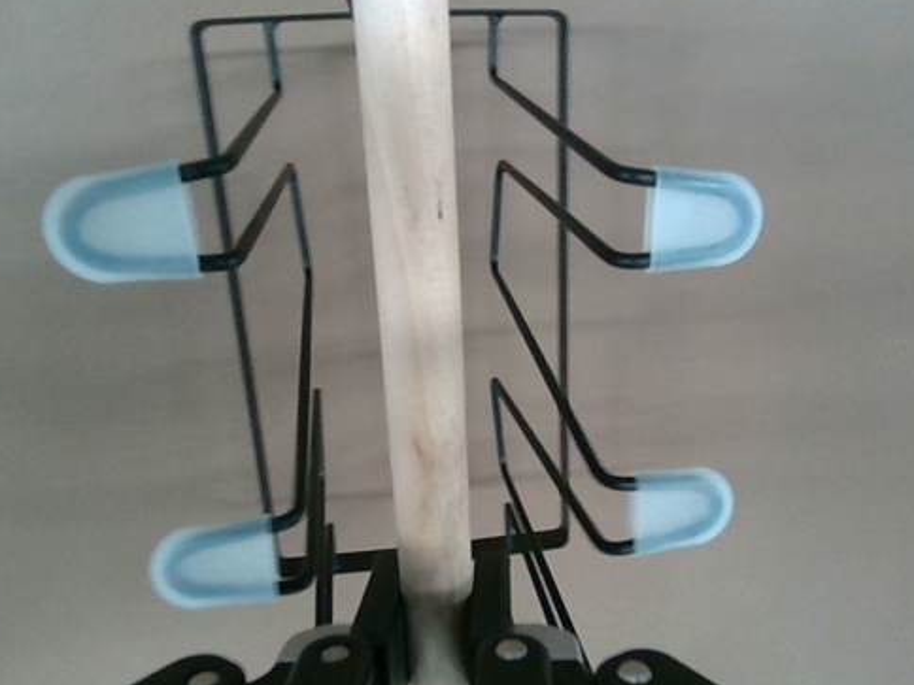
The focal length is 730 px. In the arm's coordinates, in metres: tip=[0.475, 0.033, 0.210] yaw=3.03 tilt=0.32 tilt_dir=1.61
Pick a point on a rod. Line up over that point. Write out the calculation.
Rod: at (405, 234)
Going straight down, the gripper lands at: (443, 594)
Error right in the picture ≈ -0.003 m
Error up in the picture ≈ 0.086 m
Picture right, in the arm's axes = (cos(yaw), sin(yaw)) = (cos(3.03), sin(3.03)) = (-0.994, 0.111)
Picture up, in the arm's axes = (-sin(yaw), cos(yaw)) = (-0.111, -0.994)
Move = error right · picture right + error up · picture up = -0.003 · (-0.994, 0.111) + 0.086 · (-0.111, -0.994) = (-0.007, -0.086) m
Goal = tip + move = (0.475, 0.033) + (-0.007, -0.086) = (0.468, -0.053) m
Length of the move = √((-0.007)² + (-0.086)²) = 0.086 m
Lined up before the move (within 0.02 m)? 0.086 ≥ 0.02, so no
